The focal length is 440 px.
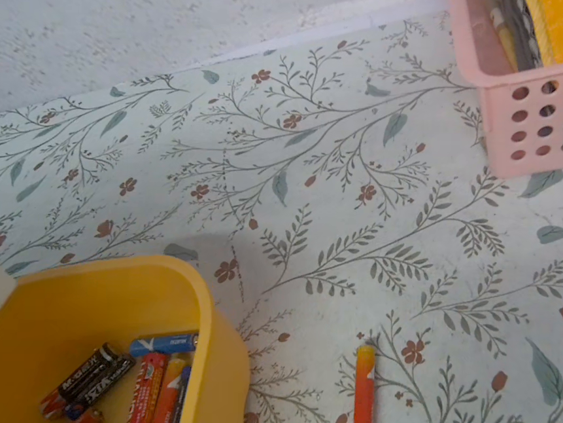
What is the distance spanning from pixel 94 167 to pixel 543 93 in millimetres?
387

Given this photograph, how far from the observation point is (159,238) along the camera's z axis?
1.210 feet

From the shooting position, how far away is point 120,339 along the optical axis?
31.5cm

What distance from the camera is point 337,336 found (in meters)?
0.255

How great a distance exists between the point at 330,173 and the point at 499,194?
12.5 cm

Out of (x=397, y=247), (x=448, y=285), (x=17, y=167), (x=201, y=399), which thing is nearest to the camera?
(x=201, y=399)

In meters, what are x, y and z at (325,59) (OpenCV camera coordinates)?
(0.045, -0.130, 0.418)

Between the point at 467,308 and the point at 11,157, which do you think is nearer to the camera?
the point at 467,308

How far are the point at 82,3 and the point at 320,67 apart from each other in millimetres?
253

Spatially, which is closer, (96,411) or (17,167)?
(96,411)

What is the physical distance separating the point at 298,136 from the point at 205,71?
158 mm

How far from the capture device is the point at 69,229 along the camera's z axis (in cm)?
41.7

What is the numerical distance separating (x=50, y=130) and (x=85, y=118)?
39mm

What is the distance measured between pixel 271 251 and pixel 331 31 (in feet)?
0.766

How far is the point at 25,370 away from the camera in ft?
1.029

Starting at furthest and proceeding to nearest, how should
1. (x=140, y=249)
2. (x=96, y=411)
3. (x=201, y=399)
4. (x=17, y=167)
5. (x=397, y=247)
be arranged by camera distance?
(x=17, y=167), (x=140, y=249), (x=96, y=411), (x=397, y=247), (x=201, y=399)

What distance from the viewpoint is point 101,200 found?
425mm

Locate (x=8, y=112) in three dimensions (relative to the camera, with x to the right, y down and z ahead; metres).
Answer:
(-0.285, -0.098, 0.583)

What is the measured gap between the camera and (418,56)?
369 mm

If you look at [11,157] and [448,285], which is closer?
[448,285]

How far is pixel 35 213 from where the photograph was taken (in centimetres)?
44.9

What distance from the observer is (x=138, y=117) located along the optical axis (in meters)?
0.480

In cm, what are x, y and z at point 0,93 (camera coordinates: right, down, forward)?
(-30.6, -12.2, 61.2)
